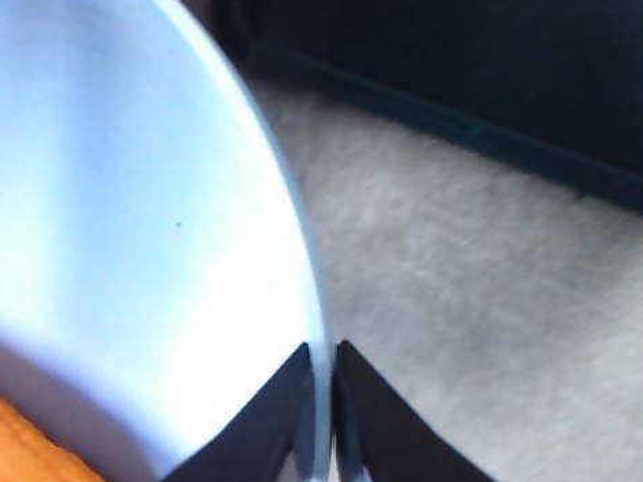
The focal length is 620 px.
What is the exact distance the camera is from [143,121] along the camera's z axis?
14.9 centimetres

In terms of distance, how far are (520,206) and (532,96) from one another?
0.122ft

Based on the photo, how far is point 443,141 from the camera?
0.223 meters

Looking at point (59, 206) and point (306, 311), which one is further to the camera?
point (59, 206)

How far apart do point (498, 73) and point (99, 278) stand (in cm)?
14.5

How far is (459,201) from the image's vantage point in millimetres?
222

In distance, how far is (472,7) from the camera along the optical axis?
0.214m

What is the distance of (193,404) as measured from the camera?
15.2 cm

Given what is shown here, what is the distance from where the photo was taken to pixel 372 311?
0.790 ft

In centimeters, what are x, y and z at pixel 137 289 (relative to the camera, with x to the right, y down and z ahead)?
(-4.7, 1.2, 15.8)

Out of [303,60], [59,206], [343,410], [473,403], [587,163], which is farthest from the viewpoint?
[303,60]

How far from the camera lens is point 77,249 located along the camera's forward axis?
6.51 inches

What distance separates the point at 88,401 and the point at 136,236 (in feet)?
0.154

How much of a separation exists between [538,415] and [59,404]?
15.1 cm

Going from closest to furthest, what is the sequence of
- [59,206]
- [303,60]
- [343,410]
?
[343,410]
[59,206]
[303,60]

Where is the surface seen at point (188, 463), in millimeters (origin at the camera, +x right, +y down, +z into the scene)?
(-17, 28, 79)

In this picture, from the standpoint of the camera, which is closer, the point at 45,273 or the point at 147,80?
the point at 147,80

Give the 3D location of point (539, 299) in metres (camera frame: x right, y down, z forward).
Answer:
(0.074, 0.020, 0.211)

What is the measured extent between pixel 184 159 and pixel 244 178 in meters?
0.018

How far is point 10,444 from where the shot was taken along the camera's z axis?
15.5 cm

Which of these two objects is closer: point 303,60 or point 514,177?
point 514,177

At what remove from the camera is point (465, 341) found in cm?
22.4

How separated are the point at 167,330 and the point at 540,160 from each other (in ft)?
0.433
